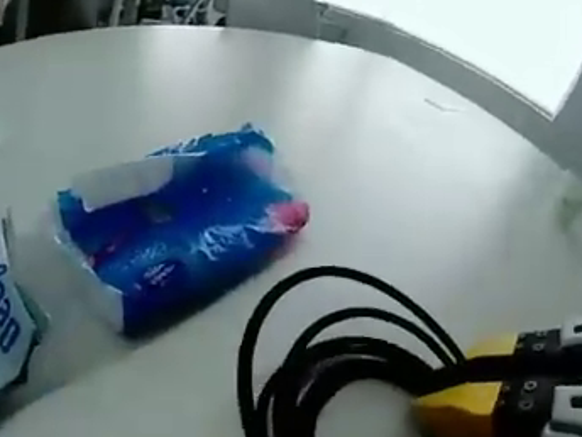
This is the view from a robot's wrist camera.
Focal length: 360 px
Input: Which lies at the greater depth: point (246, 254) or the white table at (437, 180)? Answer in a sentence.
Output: Of point (246, 254) and the white table at (437, 180), the one sitting further away is the white table at (437, 180).
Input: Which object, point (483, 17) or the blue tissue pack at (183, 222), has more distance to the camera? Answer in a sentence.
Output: In this photo, of point (483, 17) and the blue tissue pack at (183, 222), the more distant one is point (483, 17).
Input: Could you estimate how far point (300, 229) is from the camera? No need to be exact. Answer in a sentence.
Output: Point (300, 229) lies at roughly 218 millimetres from the camera.
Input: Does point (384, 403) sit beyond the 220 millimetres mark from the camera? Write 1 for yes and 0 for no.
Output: 0
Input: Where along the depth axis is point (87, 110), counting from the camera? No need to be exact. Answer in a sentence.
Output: From the lens, point (87, 110) is about 314 millimetres away.
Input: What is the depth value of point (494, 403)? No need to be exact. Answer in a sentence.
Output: Seen from the camera, point (494, 403) lies at a depth of 100 millimetres.
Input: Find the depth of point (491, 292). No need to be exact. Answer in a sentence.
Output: From the viewpoint of this photo, point (491, 292) is 235 millimetres away.
